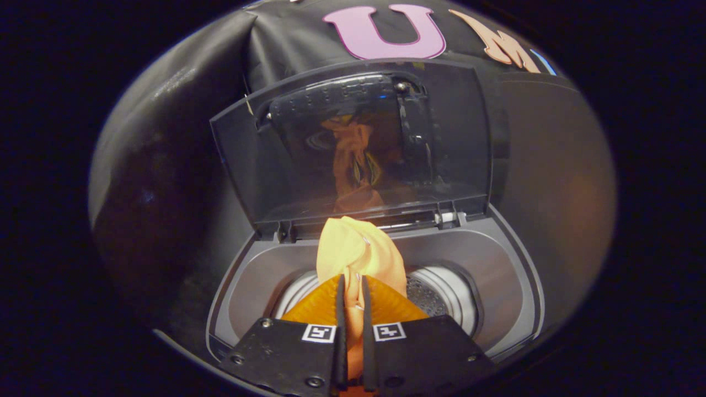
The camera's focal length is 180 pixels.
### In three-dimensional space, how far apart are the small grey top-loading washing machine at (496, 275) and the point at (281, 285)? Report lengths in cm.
The distance is about 28.5 centimetres.

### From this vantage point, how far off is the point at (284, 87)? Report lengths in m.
Maybe 0.143 metres.

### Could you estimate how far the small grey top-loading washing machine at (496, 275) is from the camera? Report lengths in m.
Maybe 0.141 metres.

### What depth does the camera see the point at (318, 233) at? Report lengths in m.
Approximately 0.239 metres.

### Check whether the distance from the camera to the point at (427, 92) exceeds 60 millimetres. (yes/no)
Yes.

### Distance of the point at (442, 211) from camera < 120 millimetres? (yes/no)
No.

